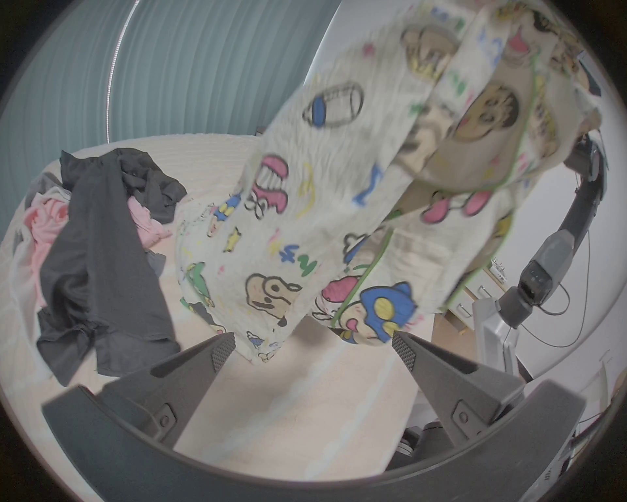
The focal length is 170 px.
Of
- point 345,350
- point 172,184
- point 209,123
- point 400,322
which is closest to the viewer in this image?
point 400,322

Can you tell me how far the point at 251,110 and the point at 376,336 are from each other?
71.98 inches

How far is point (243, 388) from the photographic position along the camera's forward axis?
139 millimetres

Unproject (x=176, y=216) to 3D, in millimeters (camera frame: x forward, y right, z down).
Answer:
(282, -275, -69)

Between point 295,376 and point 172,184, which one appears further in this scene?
point 172,184

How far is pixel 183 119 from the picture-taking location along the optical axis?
842mm

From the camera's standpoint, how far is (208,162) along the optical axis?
1.659ft

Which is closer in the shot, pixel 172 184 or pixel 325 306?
pixel 325 306

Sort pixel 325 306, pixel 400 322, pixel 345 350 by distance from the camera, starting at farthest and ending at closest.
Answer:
pixel 345 350 → pixel 325 306 → pixel 400 322

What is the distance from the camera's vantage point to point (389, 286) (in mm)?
94

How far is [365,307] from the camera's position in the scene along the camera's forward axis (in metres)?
0.102

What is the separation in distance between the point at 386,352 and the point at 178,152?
2.979ft

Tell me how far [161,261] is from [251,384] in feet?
0.703

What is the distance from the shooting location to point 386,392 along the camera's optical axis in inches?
6.83

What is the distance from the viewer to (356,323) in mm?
109

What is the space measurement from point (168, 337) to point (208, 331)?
0.047 metres

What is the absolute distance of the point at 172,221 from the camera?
0.269 metres

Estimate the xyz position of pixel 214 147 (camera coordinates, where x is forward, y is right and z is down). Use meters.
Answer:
(0.658, -0.465, -0.494)

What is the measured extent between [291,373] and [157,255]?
25.6 cm

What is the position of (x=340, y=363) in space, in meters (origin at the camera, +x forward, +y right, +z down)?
(0.192, 0.036, 0.146)

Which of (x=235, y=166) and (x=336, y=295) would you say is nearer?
(x=336, y=295)

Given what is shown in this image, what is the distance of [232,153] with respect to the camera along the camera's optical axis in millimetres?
645

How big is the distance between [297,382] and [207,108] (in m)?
1.655
